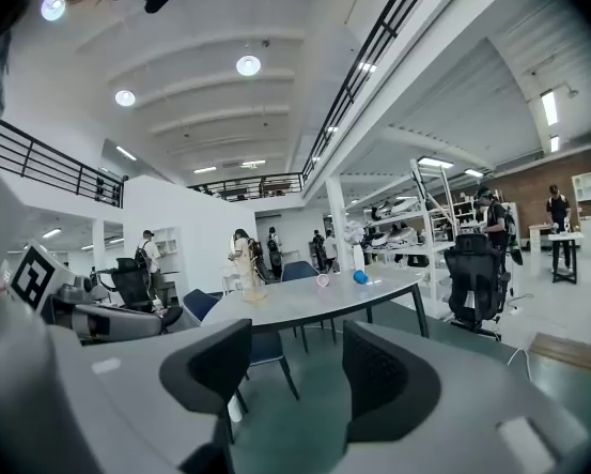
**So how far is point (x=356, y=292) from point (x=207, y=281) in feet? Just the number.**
13.2

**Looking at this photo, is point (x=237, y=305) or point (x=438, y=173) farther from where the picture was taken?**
point (x=438, y=173)

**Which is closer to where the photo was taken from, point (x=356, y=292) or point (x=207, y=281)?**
point (x=356, y=292)

